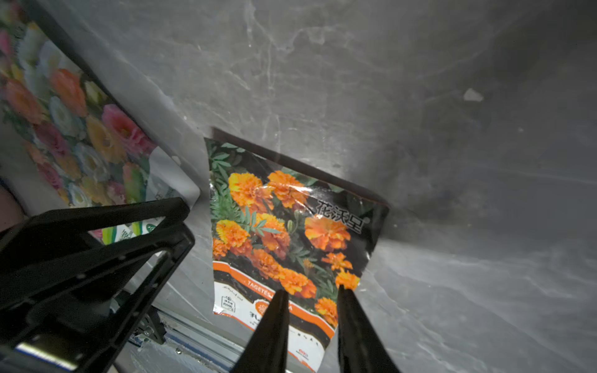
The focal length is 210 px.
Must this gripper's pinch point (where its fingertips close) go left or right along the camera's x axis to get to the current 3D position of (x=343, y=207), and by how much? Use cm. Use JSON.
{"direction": "right", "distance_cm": 2.0}

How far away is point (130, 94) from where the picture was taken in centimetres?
14.3

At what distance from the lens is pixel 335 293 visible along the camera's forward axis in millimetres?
139

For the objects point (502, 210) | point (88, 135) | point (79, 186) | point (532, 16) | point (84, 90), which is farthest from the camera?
point (79, 186)

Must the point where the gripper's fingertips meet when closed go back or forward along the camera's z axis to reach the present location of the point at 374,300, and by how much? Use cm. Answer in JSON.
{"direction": "forward", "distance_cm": 3.9}

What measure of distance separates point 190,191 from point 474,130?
172 mm

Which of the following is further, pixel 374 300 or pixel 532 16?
pixel 374 300

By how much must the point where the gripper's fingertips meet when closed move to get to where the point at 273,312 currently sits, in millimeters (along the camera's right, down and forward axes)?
(-13, -4, -15)

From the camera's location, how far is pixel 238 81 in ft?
0.35

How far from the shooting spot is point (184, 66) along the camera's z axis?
117mm

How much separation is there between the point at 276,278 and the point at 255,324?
2.88 inches

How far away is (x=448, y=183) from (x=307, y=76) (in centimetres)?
7.6

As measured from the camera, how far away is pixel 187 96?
0.408 feet

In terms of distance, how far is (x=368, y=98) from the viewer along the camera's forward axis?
89 mm

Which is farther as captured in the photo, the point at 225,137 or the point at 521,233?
the point at 225,137

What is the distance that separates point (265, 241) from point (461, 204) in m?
0.11

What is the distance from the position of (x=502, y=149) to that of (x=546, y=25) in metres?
0.04

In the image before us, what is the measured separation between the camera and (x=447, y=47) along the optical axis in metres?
0.07

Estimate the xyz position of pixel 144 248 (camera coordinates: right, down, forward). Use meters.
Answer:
(-0.091, 0.034, 0.117)

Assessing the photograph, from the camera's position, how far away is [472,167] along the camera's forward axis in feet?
0.28

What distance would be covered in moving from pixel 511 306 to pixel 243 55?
0.568ft

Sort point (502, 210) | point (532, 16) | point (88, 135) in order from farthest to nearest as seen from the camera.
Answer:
1. point (88, 135)
2. point (502, 210)
3. point (532, 16)

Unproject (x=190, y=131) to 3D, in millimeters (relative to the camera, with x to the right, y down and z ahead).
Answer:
(-75, -30, 135)

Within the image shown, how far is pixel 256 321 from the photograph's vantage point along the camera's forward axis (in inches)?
7.65

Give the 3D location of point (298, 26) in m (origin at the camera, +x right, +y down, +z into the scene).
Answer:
(-0.003, -0.061, 0.088)

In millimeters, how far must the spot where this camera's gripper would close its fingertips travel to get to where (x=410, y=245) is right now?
59

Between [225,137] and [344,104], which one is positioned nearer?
[344,104]
